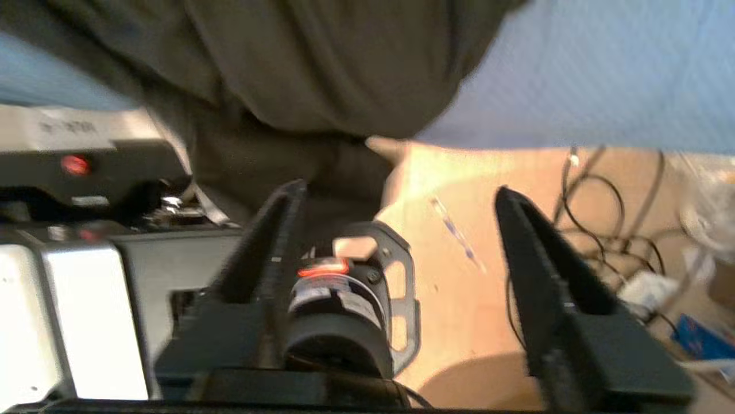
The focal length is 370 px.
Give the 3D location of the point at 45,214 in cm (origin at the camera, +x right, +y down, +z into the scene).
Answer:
(-44.3, 0.8, 49.9)

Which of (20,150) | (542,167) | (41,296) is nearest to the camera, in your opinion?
(41,296)

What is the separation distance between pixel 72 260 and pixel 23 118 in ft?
1.07

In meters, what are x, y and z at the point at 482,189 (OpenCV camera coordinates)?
(0.218, -0.037, 0.711)

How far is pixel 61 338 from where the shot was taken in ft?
0.91

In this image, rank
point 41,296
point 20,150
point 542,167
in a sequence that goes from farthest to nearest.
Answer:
point 542,167 > point 20,150 > point 41,296

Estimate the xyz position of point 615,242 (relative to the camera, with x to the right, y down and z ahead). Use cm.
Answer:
(50.4, 7.0, 75.1)

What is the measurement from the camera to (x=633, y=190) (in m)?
0.72

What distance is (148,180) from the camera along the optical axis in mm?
495

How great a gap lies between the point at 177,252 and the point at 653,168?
0.82m

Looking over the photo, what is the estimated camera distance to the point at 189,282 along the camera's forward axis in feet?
0.94

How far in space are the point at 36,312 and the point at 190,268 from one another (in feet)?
0.38

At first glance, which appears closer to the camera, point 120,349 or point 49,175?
point 120,349

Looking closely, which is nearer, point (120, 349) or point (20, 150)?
point (120, 349)

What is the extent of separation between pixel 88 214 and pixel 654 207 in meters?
0.99

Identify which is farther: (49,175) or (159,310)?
(49,175)

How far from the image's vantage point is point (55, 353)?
28.1 cm

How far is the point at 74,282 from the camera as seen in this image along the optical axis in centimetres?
26.8

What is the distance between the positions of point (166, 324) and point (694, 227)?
0.94 meters

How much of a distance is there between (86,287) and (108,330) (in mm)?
38

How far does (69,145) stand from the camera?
0.47 metres

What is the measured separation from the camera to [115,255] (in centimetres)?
26.8

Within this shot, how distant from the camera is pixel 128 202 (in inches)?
19.81
